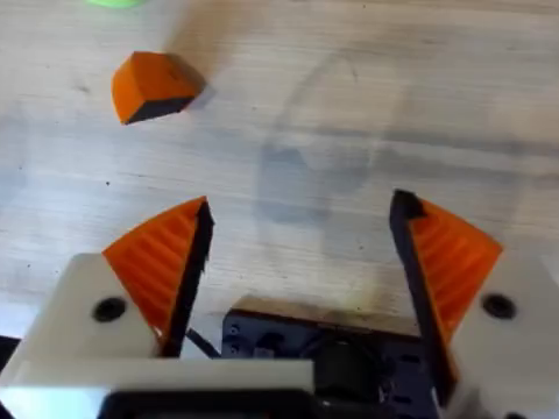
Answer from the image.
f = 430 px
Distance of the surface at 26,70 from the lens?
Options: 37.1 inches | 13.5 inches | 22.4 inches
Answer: 13.5 inches
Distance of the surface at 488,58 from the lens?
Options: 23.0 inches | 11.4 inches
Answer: 11.4 inches
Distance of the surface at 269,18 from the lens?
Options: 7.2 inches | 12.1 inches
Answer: 12.1 inches
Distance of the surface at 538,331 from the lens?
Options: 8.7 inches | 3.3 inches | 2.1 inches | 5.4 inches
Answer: 5.4 inches
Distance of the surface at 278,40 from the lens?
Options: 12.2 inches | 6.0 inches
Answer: 12.2 inches
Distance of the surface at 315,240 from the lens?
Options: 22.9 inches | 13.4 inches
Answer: 13.4 inches
